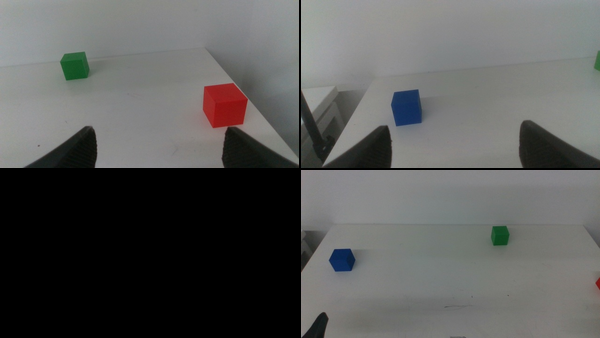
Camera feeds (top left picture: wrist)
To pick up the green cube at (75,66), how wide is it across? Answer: Around 61 millimeters, I'd say.
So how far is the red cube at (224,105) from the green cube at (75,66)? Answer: Roughly 354 millimeters in a straight line.
